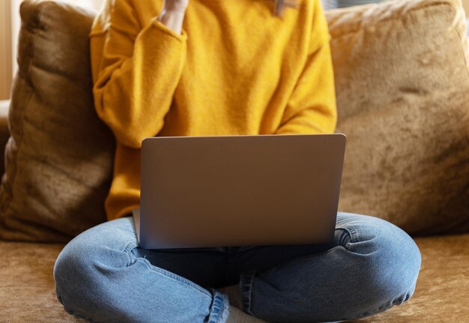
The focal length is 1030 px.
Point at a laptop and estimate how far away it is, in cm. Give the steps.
Pixel: (239, 190)
Endpoints: (140, 198), (339, 183)
Span in pixels = √((339 - 140)² + (198 - 183)²) = 200 px
Real span ≈ 30.4 cm
Depth = focal length · real span / span in pixels = 1030 · 30.4 / 200 = 156.6 cm
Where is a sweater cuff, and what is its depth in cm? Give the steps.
Pixel: (168, 30)
Endpoints: (151, 20), (186, 39)
Span in pixels = √((186 - 151)² + (39 - 20)²) = 40 px
Real span ≈ 7.4 cm
Depth = focal length · real span / span in pixels = 1030 · 7.4 / 40 = 190.6 cm
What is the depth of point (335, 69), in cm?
207.3
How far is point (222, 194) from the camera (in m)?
1.56
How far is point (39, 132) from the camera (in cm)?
200.4
